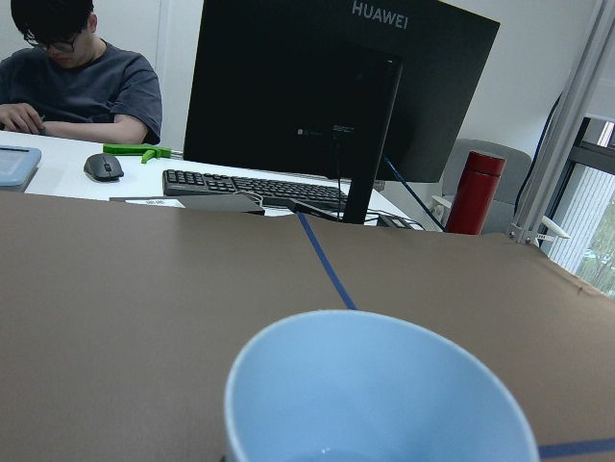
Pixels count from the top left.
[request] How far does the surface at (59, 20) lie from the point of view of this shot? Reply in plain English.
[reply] It's about 48.0 inches away.
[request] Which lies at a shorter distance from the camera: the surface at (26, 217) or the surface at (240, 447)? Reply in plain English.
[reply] I'd say the surface at (240, 447).
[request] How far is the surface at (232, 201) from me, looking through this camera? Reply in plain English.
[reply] Estimated at 29.6 inches.
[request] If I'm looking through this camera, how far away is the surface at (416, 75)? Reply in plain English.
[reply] Roughly 30.4 inches from the viewpoint.
